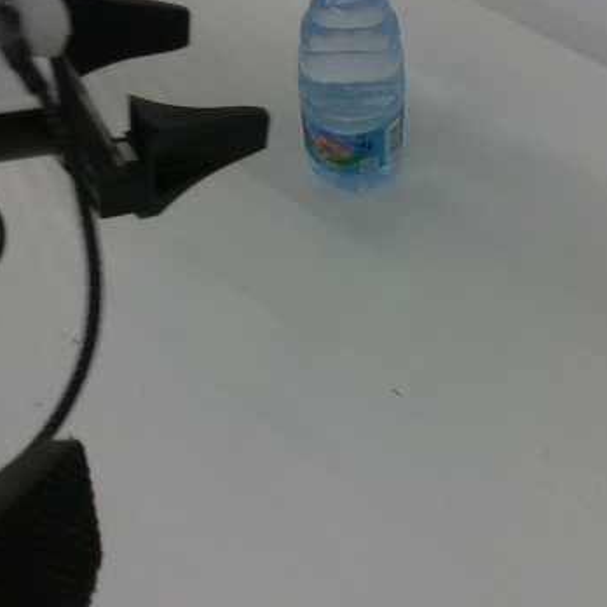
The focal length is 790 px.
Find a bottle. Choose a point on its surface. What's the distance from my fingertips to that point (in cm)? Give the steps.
Where the fingertips would meet: pixel (390, 509), depth ≈ 11.9 cm
Bottle: pixel (351, 56), depth ≈ 44.9 cm
Forward = object depth - fingertip depth = 44.9 - 11.9 = 33.0 cm
Right of the fingertips ≈ -0.2 cm
Down from the fingertips ≈ -16.9 cm
Distance = √(forward² + right² + down²) = √(33.0² + (-0.2)² + (-16.9)²) = 37.1 cm
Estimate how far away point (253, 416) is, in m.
0.457
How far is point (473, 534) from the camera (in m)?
0.420
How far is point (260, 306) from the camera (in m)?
0.496
